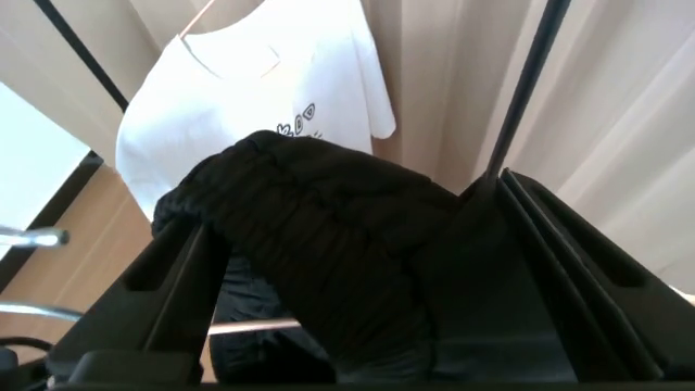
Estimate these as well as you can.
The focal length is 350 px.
* **camera depth of the spot at pixel (303,83):** 59.2 cm
* **the spot at pixel (505,68) camera range:** 64.7 cm
* **range to the spot at pixel (241,66):** 48.4 cm
* **the spot at pixel (564,92) vs the spot at pixel (381,239) depth delta:** 60.6 cm
* **larger camera distance the spot at pixel (72,198) or the spot at pixel (611,96):** the spot at pixel (72,198)
